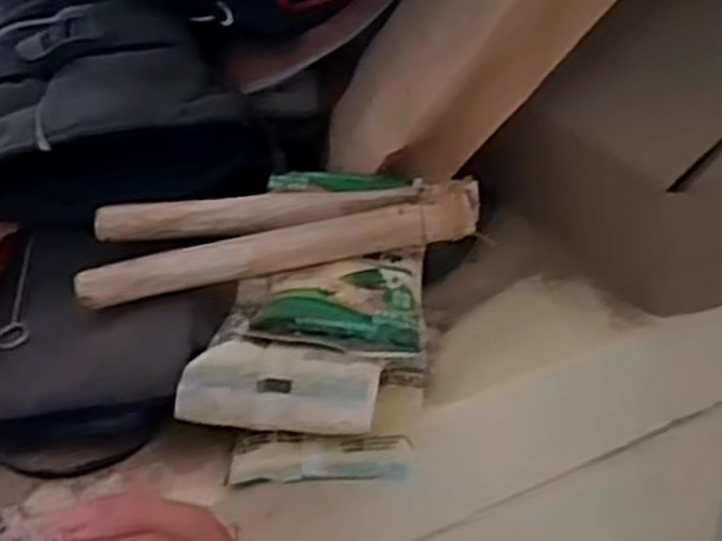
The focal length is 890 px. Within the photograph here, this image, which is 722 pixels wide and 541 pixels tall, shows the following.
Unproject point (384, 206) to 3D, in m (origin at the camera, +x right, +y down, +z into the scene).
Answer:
(0.010, -0.026, 0.368)

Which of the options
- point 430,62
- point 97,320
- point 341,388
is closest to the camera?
point 341,388

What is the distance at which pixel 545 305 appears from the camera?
40.9 centimetres

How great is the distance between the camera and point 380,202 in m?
0.37

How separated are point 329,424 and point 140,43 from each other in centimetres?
22.3

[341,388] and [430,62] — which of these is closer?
[341,388]

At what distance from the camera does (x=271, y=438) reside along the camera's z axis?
1.081 ft

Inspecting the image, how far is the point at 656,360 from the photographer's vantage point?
40.6 centimetres

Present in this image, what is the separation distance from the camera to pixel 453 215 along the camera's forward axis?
1.190ft

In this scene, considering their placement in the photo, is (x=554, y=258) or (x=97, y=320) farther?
(x=554, y=258)

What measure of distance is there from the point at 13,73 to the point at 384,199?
205 millimetres

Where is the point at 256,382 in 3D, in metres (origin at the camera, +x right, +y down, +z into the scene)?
(-0.038, 0.041, 0.325)

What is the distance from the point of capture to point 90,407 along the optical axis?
1.086ft

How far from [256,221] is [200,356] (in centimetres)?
7.3

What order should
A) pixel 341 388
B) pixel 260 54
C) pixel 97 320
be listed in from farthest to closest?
1. pixel 260 54
2. pixel 97 320
3. pixel 341 388

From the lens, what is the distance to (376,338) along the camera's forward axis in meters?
0.34

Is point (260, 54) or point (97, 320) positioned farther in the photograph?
point (260, 54)

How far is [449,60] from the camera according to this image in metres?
0.39

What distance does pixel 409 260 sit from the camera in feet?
1.24

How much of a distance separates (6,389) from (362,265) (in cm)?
14.4

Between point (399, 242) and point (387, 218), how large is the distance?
1.1 centimetres

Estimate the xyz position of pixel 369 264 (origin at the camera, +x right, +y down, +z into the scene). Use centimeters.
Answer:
(0.3, -0.3, 36.6)

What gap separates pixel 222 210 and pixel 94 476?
123 millimetres
